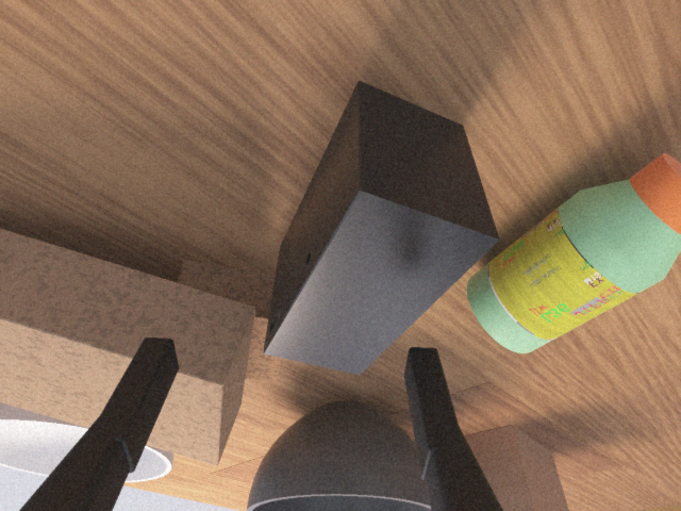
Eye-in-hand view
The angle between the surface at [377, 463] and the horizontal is 80°.
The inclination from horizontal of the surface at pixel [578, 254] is 56°.
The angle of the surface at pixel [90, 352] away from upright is 80°.
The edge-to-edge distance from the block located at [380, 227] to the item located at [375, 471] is 5.0 inches.
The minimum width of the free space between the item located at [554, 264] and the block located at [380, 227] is 1.8 inches.
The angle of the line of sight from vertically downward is 48°.
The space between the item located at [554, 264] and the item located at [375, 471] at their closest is 5.5 inches.
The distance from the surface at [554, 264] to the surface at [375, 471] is 7.5 inches.
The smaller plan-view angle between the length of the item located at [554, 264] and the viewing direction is 28°.
